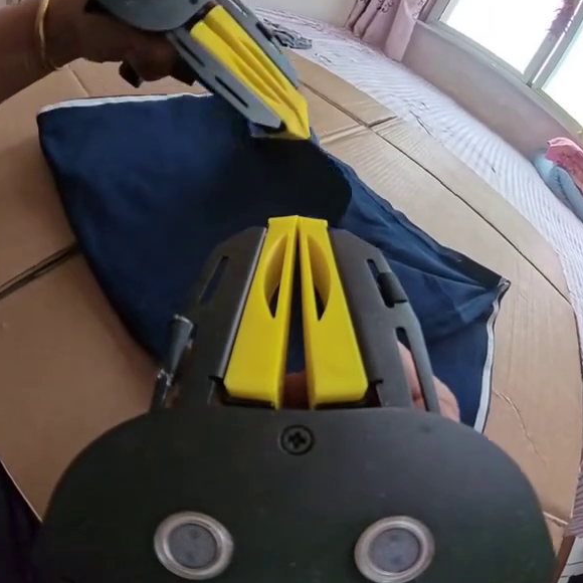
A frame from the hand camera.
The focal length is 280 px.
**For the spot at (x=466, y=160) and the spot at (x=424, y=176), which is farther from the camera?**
the spot at (x=466, y=160)

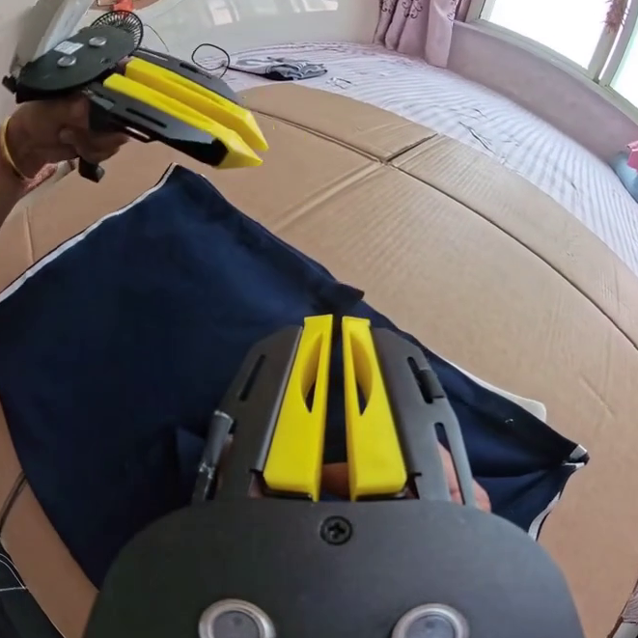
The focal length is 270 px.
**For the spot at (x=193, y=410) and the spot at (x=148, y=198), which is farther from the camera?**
the spot at (x=148, y=198)

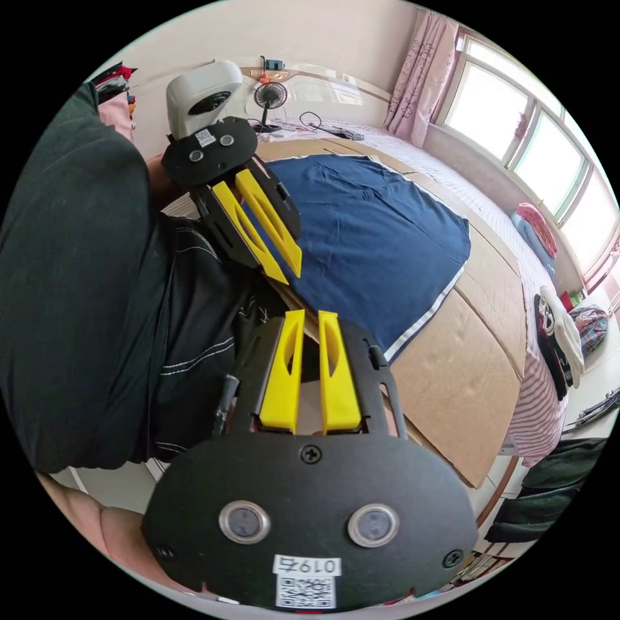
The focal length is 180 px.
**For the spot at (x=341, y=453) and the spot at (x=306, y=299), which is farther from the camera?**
the spot at (x=306, y=299)

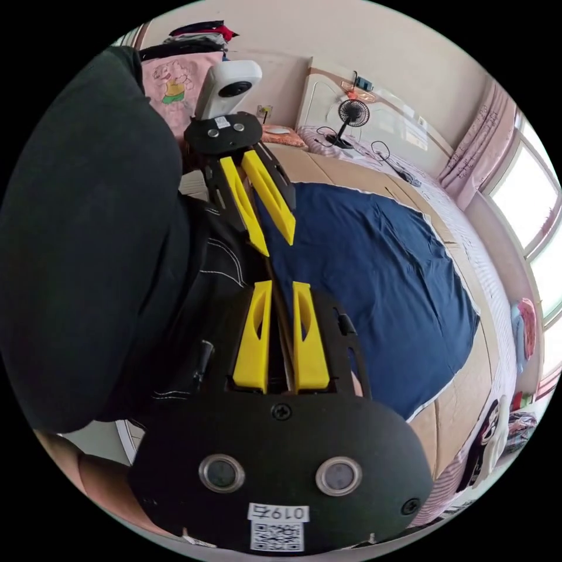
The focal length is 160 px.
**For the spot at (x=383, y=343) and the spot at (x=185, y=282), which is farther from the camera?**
the spot at (x=383, y=343)

